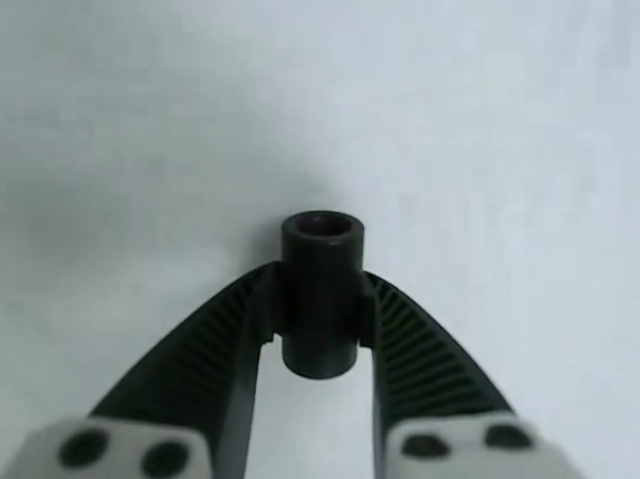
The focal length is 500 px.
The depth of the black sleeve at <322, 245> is 11.0 cm.
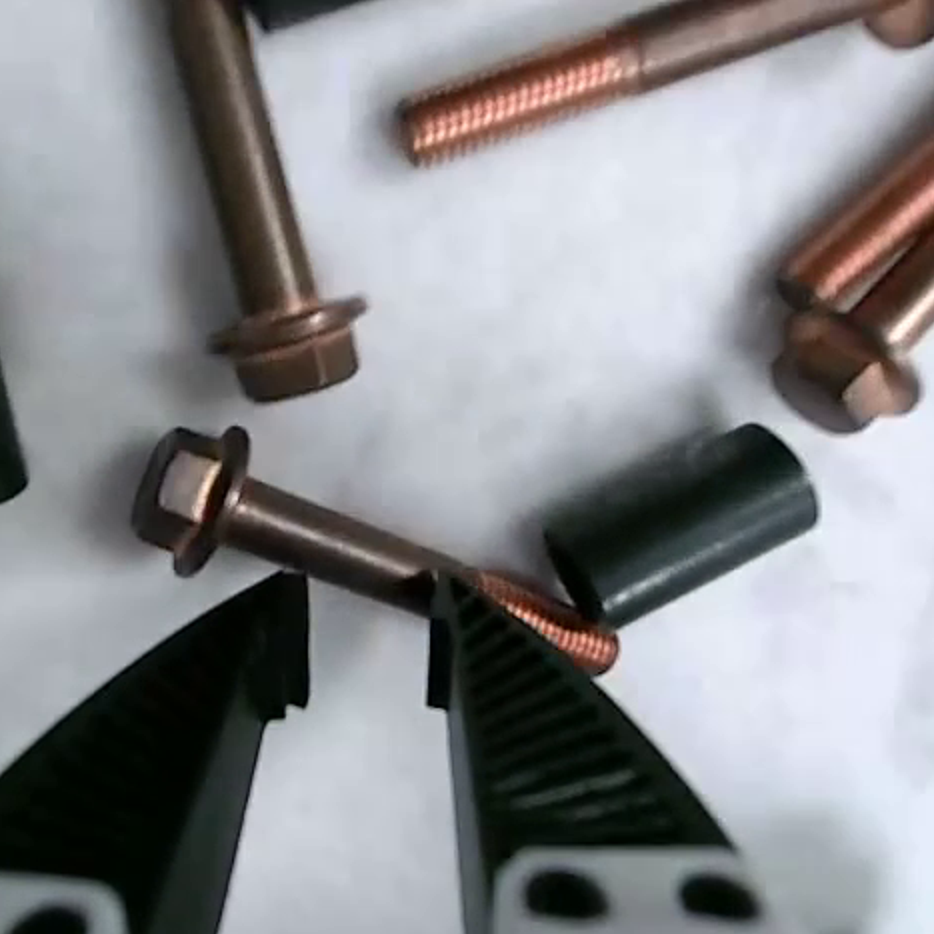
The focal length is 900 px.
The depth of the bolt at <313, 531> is 12.1 cm.
